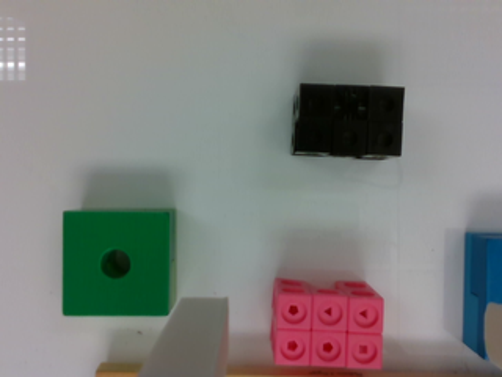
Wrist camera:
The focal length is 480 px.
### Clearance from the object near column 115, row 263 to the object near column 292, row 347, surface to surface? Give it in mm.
57

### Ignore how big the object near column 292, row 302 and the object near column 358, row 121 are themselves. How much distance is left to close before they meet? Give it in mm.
71

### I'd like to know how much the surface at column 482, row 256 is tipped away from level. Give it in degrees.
86

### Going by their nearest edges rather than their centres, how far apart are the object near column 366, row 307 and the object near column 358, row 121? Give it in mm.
71

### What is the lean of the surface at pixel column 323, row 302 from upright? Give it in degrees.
86

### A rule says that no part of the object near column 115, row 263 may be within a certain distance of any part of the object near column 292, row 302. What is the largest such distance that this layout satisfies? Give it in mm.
55

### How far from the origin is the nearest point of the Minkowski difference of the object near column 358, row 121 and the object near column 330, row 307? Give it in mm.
71

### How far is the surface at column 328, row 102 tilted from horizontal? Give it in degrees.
5

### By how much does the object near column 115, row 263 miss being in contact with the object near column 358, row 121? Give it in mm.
73

